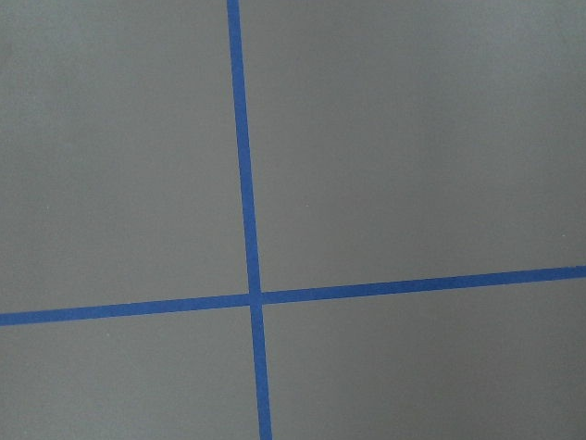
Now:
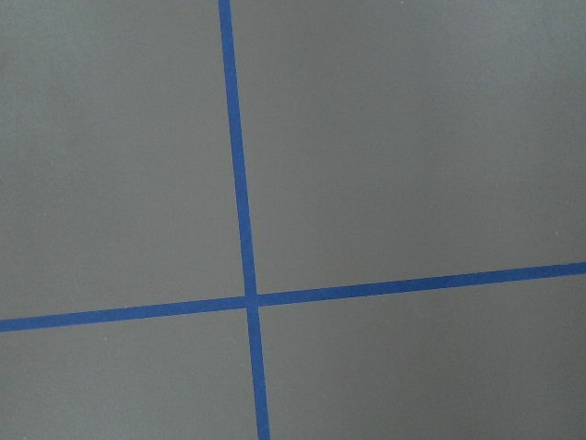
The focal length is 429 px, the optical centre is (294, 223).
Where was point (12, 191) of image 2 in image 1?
[15, 183]
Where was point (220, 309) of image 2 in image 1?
[224, 307]
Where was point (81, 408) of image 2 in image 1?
[82, 404]
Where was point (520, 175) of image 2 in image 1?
[529, 176]
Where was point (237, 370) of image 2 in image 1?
[240, 367]
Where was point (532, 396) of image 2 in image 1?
[536, 398]
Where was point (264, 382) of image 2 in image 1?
[266, 380]
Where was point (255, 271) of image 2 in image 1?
[259, 269]
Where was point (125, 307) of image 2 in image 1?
[128, 302]
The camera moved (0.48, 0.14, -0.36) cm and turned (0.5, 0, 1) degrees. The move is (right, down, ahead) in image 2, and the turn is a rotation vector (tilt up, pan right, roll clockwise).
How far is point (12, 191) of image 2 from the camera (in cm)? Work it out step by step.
Same point in image 1: (15, 183)
Lens distortion: small
Corrected for the turn = (15, 183) rotated by (-0.5, 0, -1) degrees = (15, 192)
Parallax in x = 15 - 12 = 3 px, too small to triangulate
Estimated depth: about 36.7 cm
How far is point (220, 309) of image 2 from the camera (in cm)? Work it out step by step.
Same point in image 1: (224, 307)
Lens distortion: small
Corrected for the turn = (224, 307) rotated by (-0.5, 0, -1) degrees = (225, 312)
Parallax in x = 225 - 220 = 5 px, too small to triangulate
Estimated depth: about 36.4 cm
